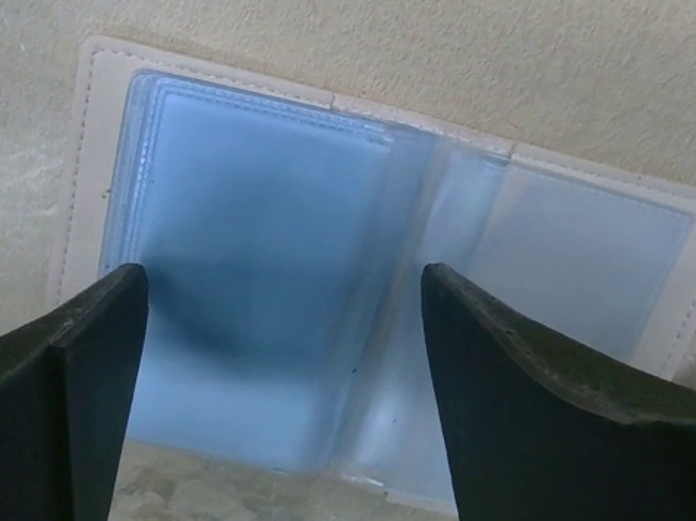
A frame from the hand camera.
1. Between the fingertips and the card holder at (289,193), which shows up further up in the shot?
The card holder at (289,193).
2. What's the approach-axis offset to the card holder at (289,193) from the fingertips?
0.018 m.
